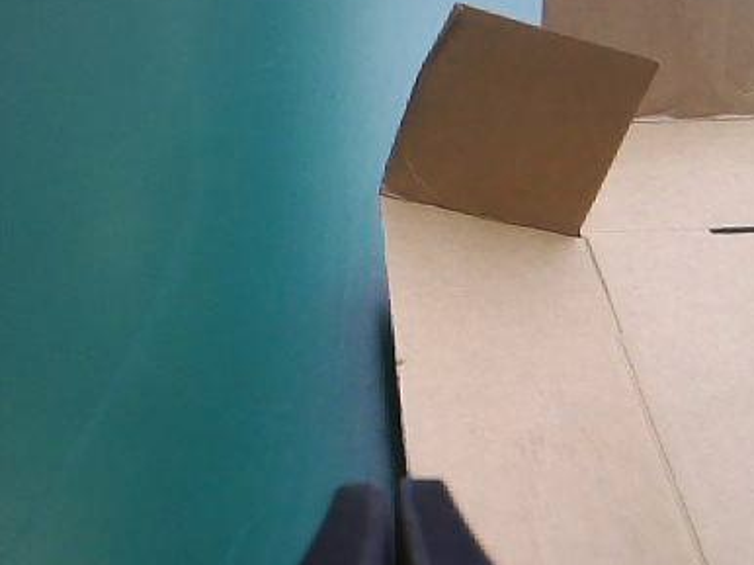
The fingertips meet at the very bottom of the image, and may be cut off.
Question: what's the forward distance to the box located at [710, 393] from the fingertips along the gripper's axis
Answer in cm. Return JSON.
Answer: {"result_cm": 22.7}

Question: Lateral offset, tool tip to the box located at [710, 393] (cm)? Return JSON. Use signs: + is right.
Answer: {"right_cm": 12.4}

